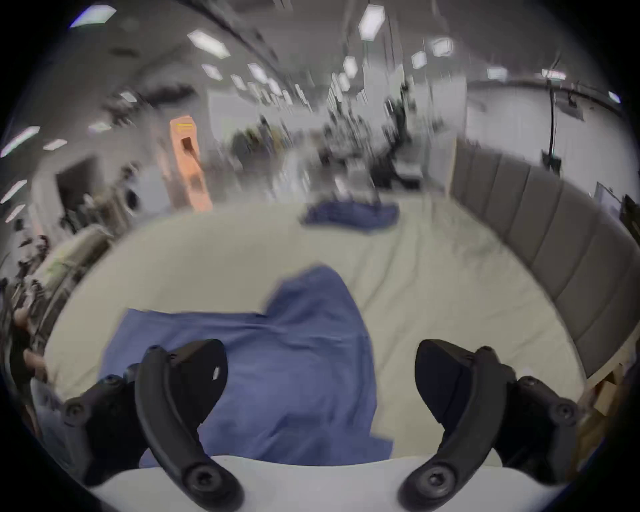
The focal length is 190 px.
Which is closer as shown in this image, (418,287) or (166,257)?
(418,287)

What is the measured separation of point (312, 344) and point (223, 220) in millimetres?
617

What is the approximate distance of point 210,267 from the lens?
18.14 inches

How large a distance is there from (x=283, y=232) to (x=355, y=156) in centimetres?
369.0

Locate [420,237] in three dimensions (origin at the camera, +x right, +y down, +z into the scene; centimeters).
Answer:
(30.7, -5.7, 52.7)

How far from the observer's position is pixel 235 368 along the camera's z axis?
0.827 feet

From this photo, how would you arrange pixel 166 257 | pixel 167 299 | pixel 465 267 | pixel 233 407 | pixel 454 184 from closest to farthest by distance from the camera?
pixel 233 407 → pixel 167 299 → pixel 465 267 → pixel 166 257 → pixel 454 184

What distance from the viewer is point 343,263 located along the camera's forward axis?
0.451m

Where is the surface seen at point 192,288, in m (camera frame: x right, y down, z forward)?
(-0.317, 0.080, 0.400)

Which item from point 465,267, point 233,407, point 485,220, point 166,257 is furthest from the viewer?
point 485,220

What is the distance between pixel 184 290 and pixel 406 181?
97.92 inches

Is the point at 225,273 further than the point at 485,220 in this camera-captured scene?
No

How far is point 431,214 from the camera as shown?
0.647 meters

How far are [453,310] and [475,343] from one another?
0.275 ft

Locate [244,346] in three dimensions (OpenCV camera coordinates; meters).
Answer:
(-0.130, 0.154, 0.287)

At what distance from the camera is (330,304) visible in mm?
349

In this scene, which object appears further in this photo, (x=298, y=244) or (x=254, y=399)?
(x=298, y=244)

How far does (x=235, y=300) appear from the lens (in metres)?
0.371

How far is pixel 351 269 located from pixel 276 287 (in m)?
0.173

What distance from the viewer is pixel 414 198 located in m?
0.786

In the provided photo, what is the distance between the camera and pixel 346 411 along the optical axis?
201 millimetres

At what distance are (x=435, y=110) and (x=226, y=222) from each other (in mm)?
3317

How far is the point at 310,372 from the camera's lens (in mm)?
255
